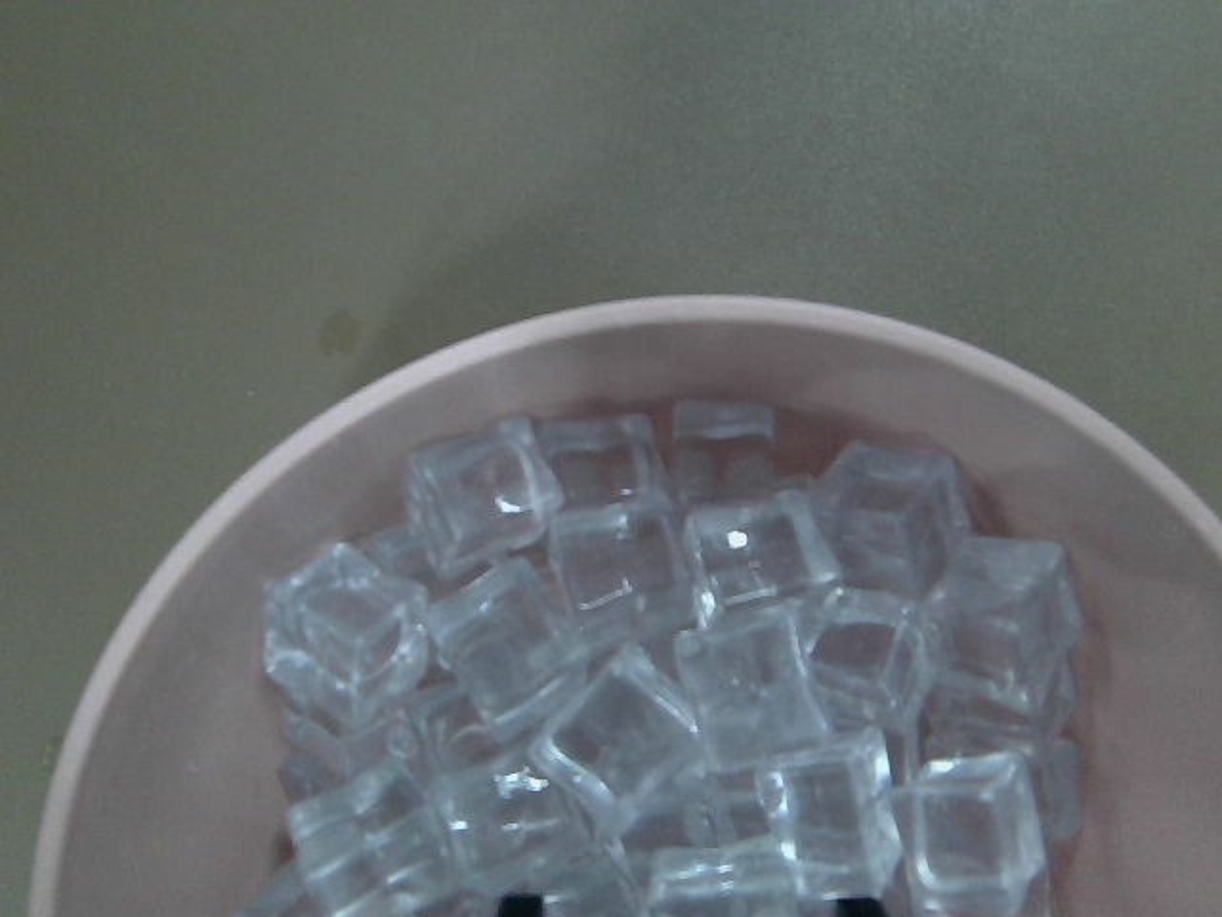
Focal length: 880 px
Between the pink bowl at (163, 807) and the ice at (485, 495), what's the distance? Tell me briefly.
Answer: Just about 78 mm.
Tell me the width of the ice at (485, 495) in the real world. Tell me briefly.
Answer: Just about 28 mm.
